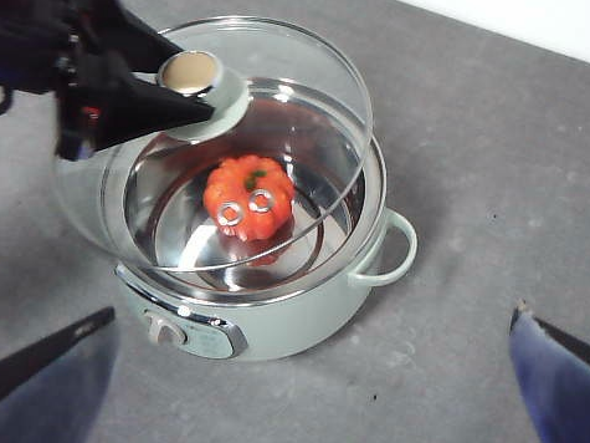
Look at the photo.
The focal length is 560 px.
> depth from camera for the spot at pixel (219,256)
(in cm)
About 55.1 cm
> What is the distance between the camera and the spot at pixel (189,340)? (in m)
About 0.463 m
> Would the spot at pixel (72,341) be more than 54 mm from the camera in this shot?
Yes
